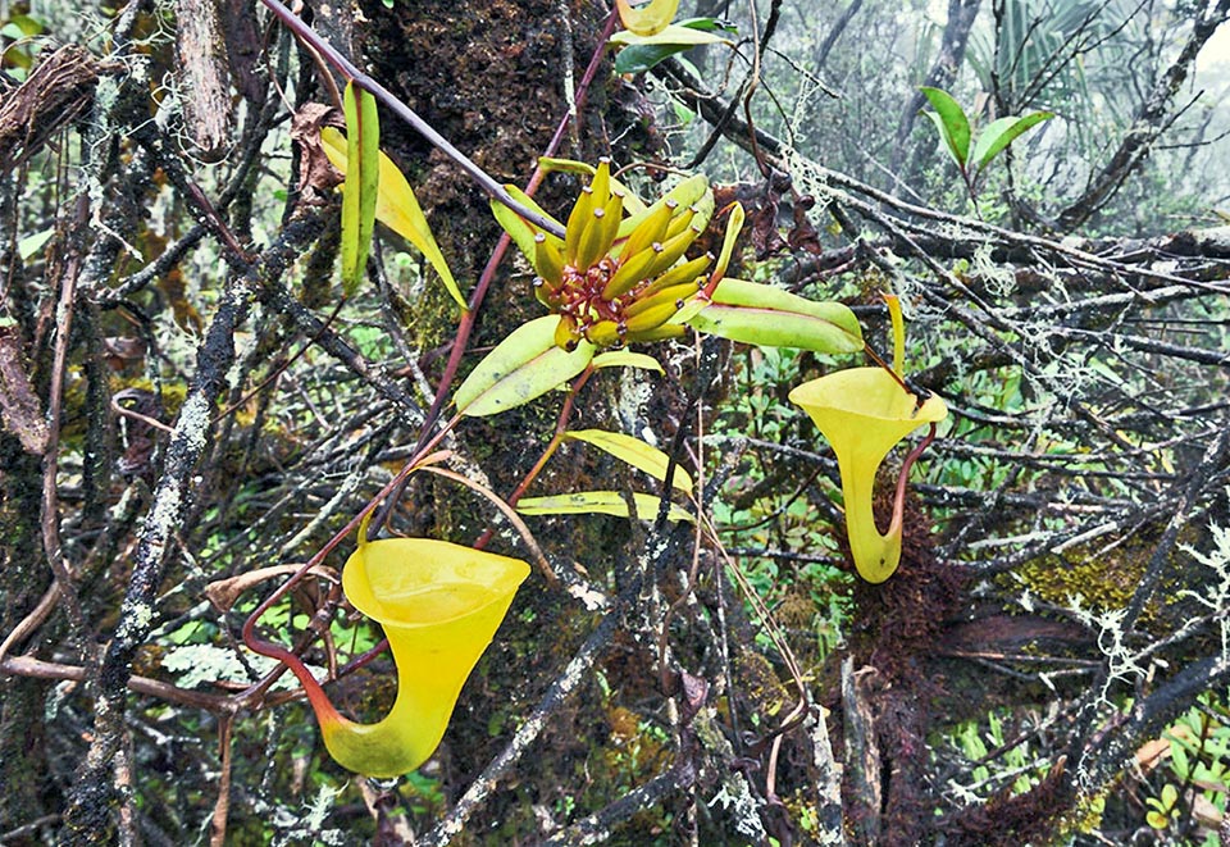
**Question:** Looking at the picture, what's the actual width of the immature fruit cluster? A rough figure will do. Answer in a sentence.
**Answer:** I'd say 7 centimetres.

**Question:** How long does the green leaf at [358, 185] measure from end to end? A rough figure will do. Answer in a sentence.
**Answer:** I make the green leaf at [358, 185] about 6 centimetres.

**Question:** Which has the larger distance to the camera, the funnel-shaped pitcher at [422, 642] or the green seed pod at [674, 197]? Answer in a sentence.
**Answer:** That would be the green seed pod.

